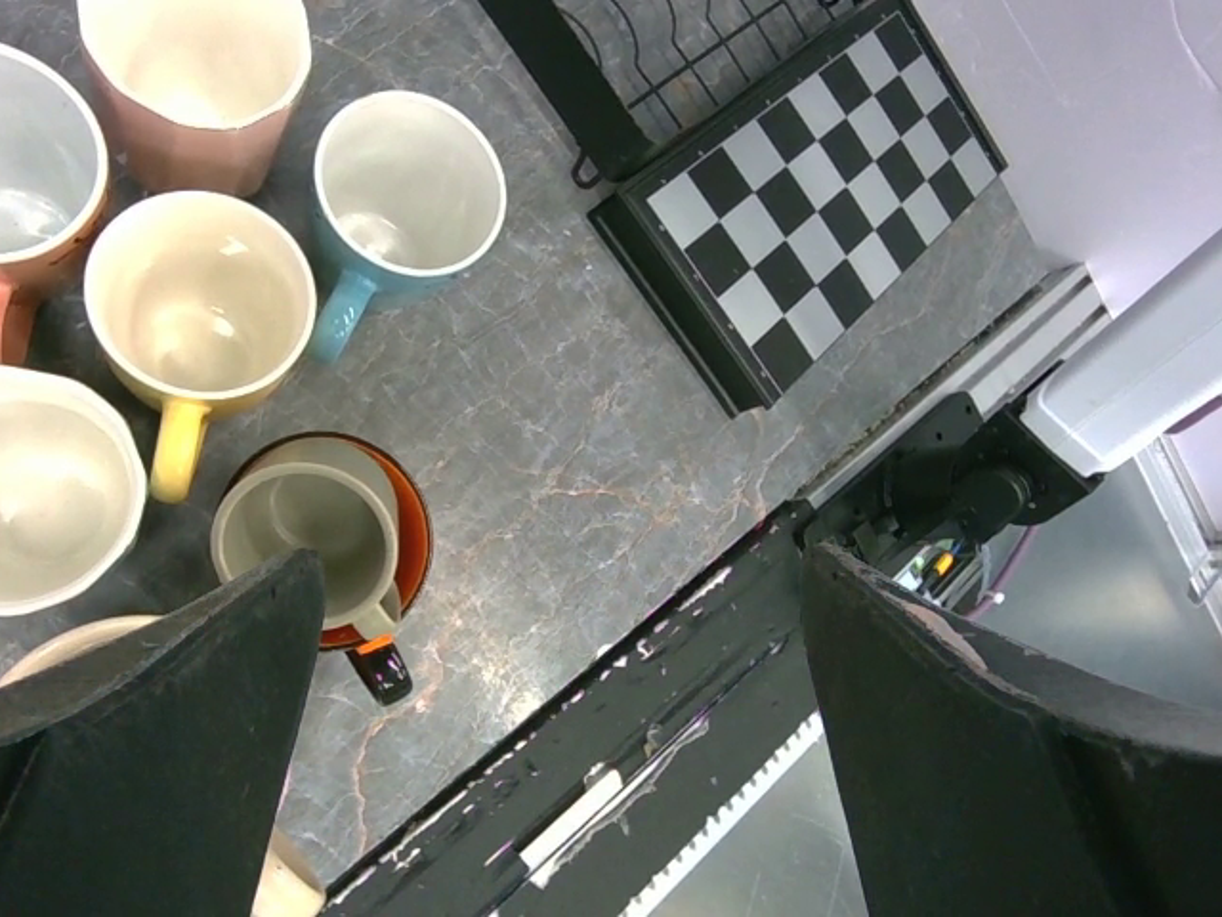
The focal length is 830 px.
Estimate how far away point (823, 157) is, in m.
0.54
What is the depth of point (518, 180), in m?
0.49
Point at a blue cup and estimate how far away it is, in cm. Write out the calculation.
Pixel: (405, 163)
Endpoints: (314, 225), (499, 231)
Size in pixels = sqrt((499 - 314)^2 + (231 - 225)^2) = 185 px
True size ≈ 7.8 cm
Distance from the camera = focal length * true size / size in pixels = 830 * 7.8 / 185 = 35.0 cm
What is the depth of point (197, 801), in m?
0.10
